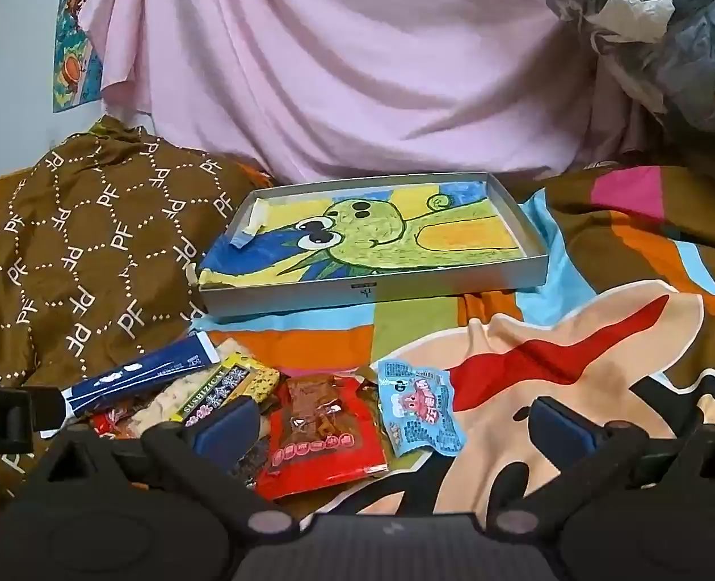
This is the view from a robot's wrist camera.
Is pixel (697,123) at less than 20 cm from the camera? (Y/N)
Answer:
N
Is pixel (709,241) at less than 60 cm from the camera? (Y/N)
Answer:
Y
Is pixel (269,421) at less than 40 cm from the camera? (Y/N)
Answer:
Y
Is pixel (619,117) at less than 90 cm from the camera? (Y/N)
Answer:
Y
Is pixel (160,307) at less than 80 cm from the camera? (Y/N)
Answer:
Y
Is pixel (58,457) at less than 10 cm from the camera? (Y/N)
Answer:
Y
What's the z-distance of pixel (451,281) from the camera? I need it in cm. Number only.
Answer:
38.9
In three-dimensional space, how far apart are pixel (697,123) and pixel (269,421)? I need it in cm. Number only.
Answer:
54.5
